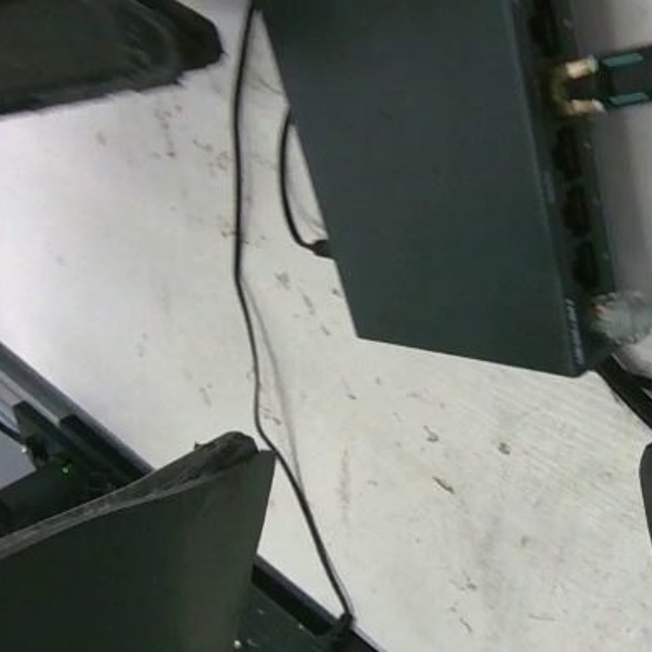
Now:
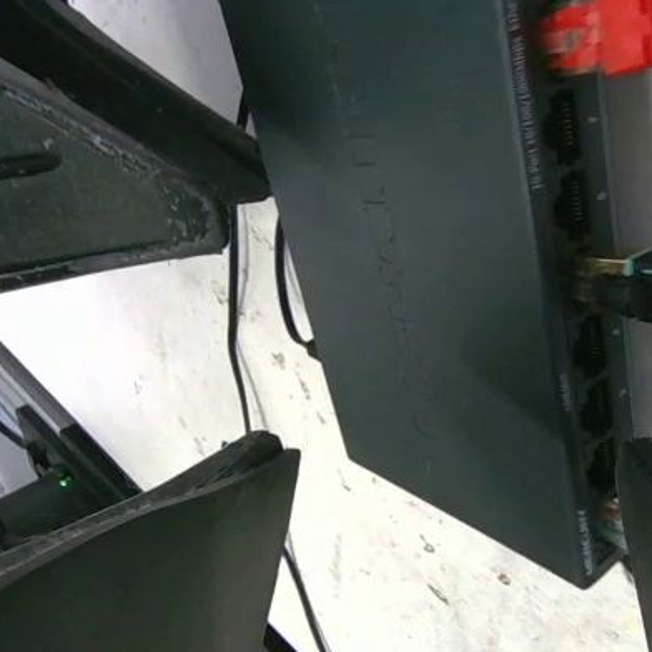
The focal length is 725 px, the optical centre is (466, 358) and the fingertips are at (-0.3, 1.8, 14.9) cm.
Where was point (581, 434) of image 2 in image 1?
[564, 231]
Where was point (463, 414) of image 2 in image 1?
[460, 253]
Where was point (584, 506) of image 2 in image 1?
[572, 298]
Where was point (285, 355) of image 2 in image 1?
[288, 274]
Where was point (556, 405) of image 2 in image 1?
[542, 202]
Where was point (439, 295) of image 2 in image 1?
[434, 135]
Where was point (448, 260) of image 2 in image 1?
[440, 98]
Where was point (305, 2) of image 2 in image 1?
out of view
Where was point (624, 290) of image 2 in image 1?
[591, 82]
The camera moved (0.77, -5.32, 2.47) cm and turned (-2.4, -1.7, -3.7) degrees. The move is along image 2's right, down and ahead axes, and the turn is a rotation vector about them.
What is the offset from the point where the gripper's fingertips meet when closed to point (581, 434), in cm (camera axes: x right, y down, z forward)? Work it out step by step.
Same point in image 1: (564, 231)
Lens distortion: small
Corrected for the turn = (564, 231) rotated by (2.4, 1.7, 3.7) degrees = (596, 206)
Parallax in y = 206 - 434 = -228 px
Pixels from centre = 206 - 358 = -152 px
Depth = (focal length × move down - pixels from centre × move ahead) / parallax = (725 × (-5.32) - (-152) × 2.47) / (-228) = (-3857 - (-375.44)) / (-228) = -3481.56 / (-228) = 15.3 cm
Right of the camera = (x - centre x) × depth / focal length = (581 - 466) × 15.3 / 725 = 2.4 cm
Down from the camera = (y - centre y) × depth / focal length = (434 - 358) × 15.3 / 725 = 1.6 cm
From the fingertips = (right, down, depth) - fingertips = (2.4, 1.6, 15.3) - (-0.3, 1.8, 14.9) = (2.7, -0.2, 0.4) cm
Would the fingertips close on that exact spot? maybe
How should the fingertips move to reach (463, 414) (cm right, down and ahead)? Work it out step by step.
Same point in image 1: (460, 253)
Lens distortion: small
Corrected for the turn = (460, 253) rotated by (2.4, 1.7, 3.7) degrees = (489, 222)
Parallax in y = 222 - 414 = -192 px
Pixels from centre = 222 - 358 = -136 px
Depth = (focal length × move down - pixels from centre × move ahead) / parallax = (725 × (-5.32) - (-136) × 2.47) / (-192) = (-3857 - (-335.92)) / (-192) = -3521.08 / (-192) = 18.3 cm
Right of the camera = (x - centre x) × depth / focal length = (463 - 466) × 18.3 / 725 = -0.1 cm
Down from the camera = (y - centre y) × depth / focal length = (414 - 358) × 18.3 / 725 = 1.4 cm
From the fingertips = (right, down, depth) - fingertips = (-0.1, 1.4, 18.3) - (-0.3, 1.8, 14.9) = (0.2, -0.4, 3.4) cm
Would the fingertips close on that exact spot? no
